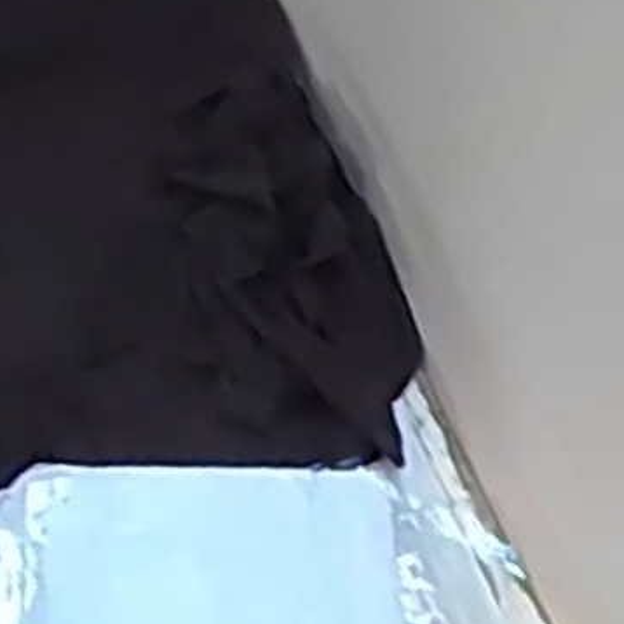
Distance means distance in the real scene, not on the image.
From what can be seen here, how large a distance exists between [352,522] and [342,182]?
339mm

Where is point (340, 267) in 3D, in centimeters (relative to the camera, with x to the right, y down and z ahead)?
(2.3, -3.5, 112.0)

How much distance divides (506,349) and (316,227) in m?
0.256

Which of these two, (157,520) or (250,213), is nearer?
(157,520)

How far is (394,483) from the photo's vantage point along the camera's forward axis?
1048mm

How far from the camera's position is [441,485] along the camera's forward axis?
108.7 centimetres

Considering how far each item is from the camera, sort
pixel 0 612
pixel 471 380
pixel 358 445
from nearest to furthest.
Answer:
pixel 0 612 → pixel 358 445 → pixel 471 380

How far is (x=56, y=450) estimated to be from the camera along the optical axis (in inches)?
39.44

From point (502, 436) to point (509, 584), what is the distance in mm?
263

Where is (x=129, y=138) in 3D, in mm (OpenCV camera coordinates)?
(-169, -161, 1302)

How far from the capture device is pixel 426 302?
4.085ft

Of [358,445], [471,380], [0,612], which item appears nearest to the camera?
[0,612]

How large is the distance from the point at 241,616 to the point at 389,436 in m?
0.216

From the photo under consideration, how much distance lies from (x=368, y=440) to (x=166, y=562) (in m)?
0.195

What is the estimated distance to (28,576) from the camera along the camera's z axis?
3.066 ft

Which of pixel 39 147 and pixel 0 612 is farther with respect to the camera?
pixel 39 147

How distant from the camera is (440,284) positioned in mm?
1254

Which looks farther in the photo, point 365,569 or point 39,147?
point 39,147

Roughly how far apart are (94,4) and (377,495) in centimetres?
67.1

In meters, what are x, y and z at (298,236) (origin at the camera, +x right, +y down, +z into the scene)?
(-0.010, -0.060, 1.113)

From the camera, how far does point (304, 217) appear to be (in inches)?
43.43

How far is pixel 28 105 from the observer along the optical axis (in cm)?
132.7

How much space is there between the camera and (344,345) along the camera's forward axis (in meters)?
1.085
